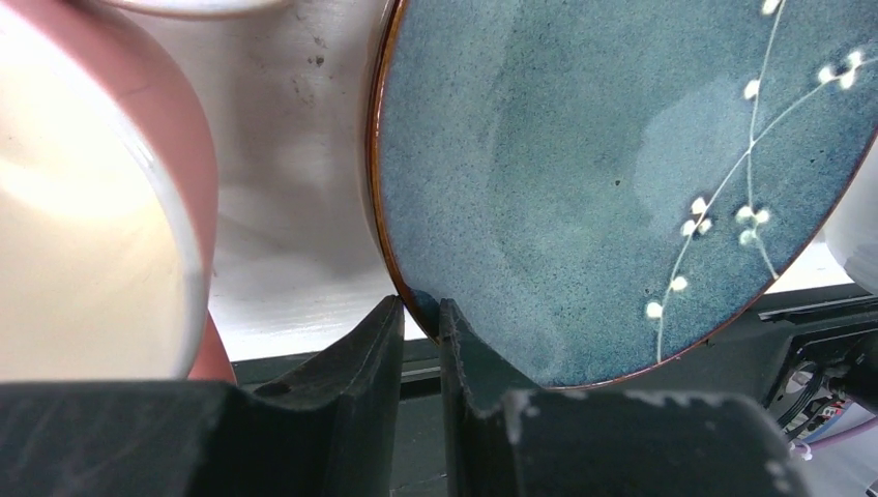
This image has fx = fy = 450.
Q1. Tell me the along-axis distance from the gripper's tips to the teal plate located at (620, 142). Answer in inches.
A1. Something like 2.1 in.

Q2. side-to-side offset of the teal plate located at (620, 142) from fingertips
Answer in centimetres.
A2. Roughly 7.2 cm to the right.

